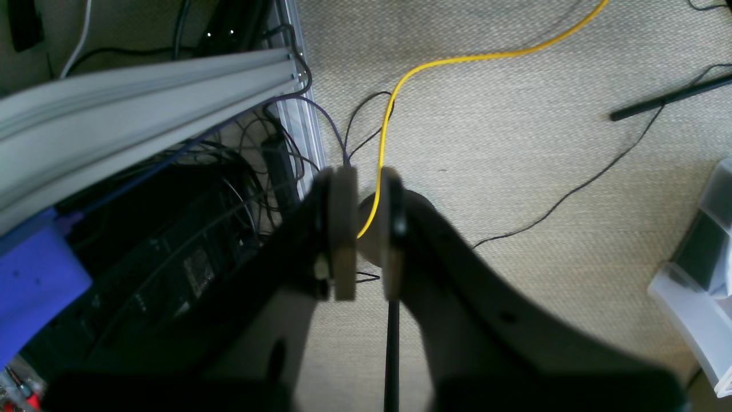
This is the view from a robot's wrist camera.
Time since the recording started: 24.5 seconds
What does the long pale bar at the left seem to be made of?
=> Metal, probably aluminium
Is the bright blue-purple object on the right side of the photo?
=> No, the blue-purple object is on the left side.
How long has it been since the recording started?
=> It has been 24.5 seconds since the recording started.
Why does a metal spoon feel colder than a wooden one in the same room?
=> Metal conducts heat away from your hand faster than wood does.
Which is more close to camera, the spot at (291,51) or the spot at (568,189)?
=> The spot at (291,51)
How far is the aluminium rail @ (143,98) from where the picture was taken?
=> Roughly 22.6 cm
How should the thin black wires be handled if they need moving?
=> Gently, without yanking or snagging them
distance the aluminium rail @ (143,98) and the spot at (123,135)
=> Roughly 3.5 cm
